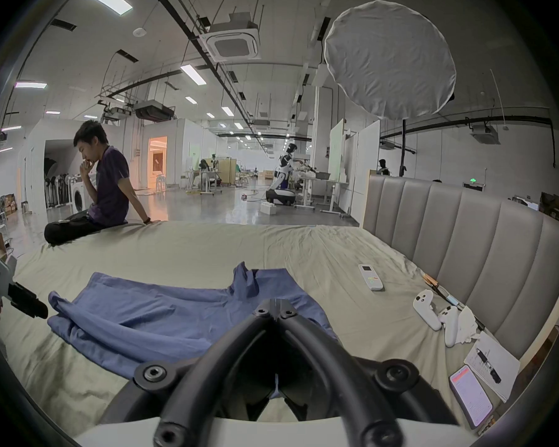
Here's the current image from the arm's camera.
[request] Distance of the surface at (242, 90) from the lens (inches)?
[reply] About 202.1 in.
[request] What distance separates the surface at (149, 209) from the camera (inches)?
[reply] About 128.3 in.
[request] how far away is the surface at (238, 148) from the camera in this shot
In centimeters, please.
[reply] About 619.3 cm.
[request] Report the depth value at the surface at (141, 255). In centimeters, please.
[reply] About 52.4 cm.
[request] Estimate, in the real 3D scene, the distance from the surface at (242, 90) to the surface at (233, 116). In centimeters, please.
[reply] About 112.0 cm.
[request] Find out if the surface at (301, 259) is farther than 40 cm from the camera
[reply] Yes.
